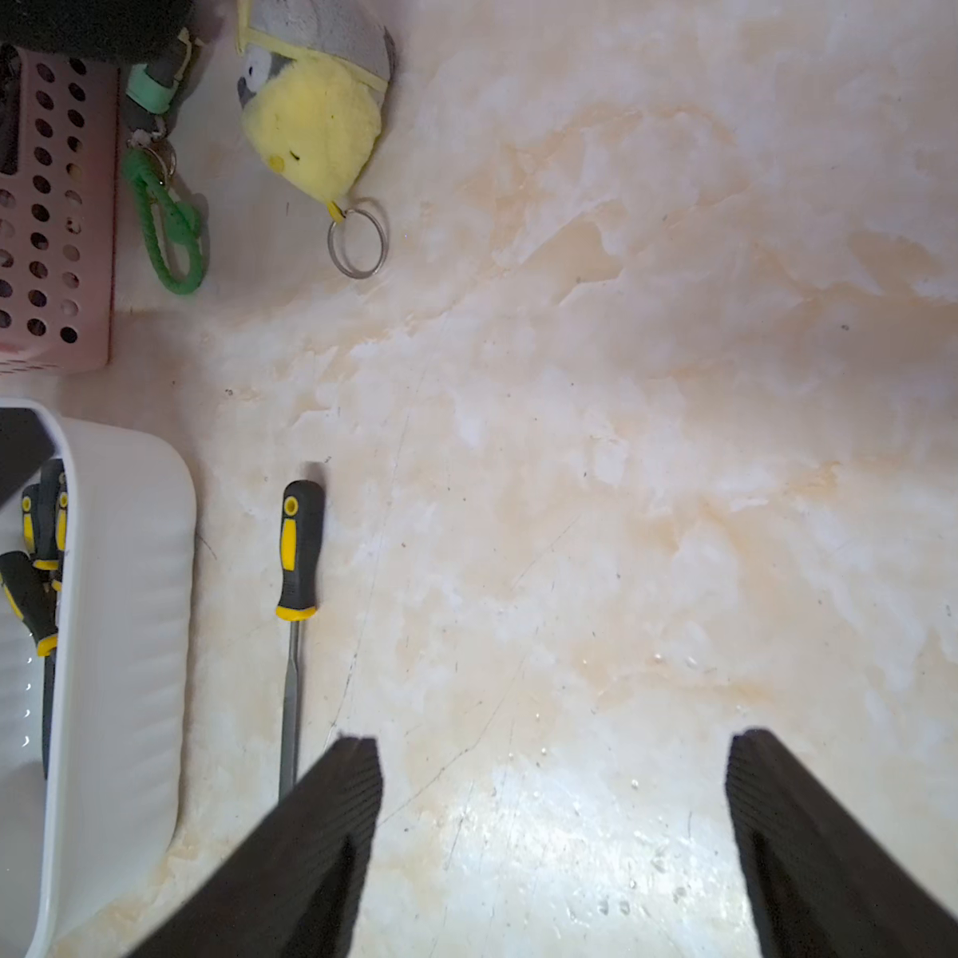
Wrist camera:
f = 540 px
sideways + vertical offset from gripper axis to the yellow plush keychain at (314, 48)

9.4cm to the left; 13.4cm up.

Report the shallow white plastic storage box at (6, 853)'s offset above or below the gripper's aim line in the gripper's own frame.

22.1cm down.

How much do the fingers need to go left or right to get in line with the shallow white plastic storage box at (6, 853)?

30.0cm to the left.

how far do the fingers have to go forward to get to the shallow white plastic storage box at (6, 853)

11.3cm.

